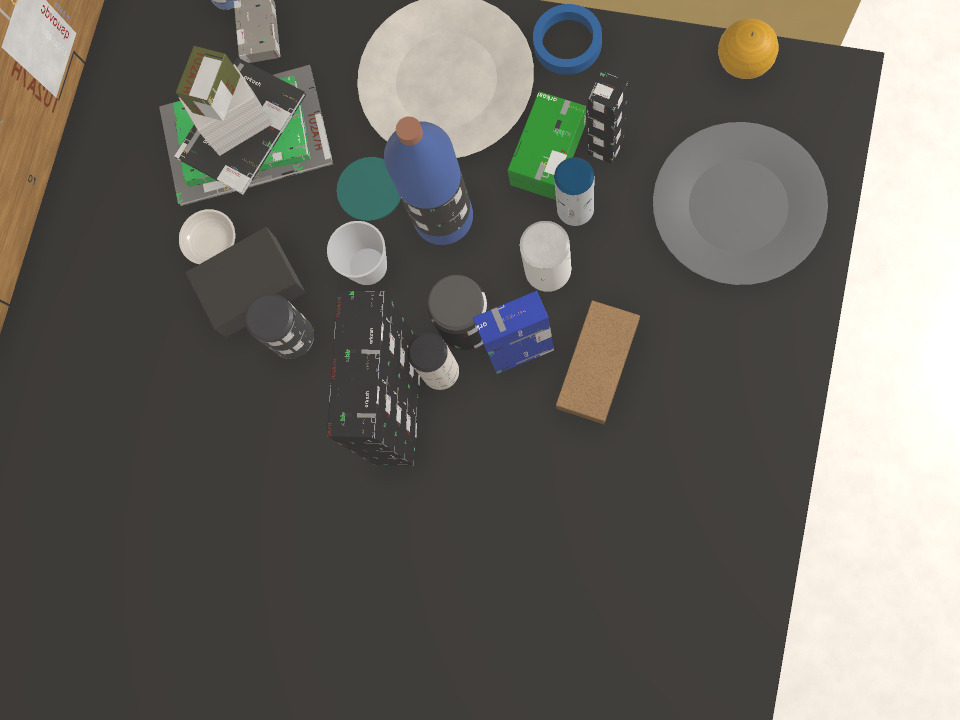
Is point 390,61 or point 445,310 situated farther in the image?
point 390,61

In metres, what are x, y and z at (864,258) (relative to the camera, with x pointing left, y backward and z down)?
(-0.862, -2.469, -0.228)

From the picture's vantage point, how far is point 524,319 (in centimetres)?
136.3

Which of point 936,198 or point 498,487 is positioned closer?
point 498,487

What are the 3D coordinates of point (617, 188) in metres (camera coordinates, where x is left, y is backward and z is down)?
(-0.198, -1.586, -0.247)

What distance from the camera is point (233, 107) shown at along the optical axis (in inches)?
60.05

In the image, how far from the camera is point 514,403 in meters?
1.536

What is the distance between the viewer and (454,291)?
1.447 metres

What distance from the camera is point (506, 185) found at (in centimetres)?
160.3

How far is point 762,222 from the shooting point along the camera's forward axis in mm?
1549

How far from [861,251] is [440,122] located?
1249 millimetres

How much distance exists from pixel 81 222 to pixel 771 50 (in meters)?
1.040

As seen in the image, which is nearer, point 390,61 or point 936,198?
point 390,61

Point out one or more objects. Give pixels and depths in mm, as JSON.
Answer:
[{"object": "box", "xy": [208, 83], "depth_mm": 1463}]

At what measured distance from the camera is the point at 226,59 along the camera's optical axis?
58.20 inches

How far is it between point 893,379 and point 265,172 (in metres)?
1.481

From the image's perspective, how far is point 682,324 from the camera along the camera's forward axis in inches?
60.43

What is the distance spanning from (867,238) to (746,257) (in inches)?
42.20
